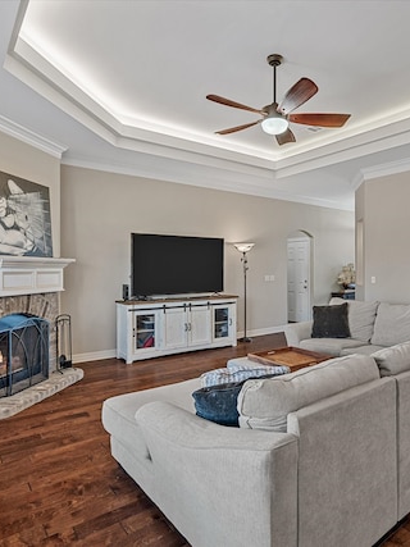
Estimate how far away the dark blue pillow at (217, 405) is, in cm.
180.0
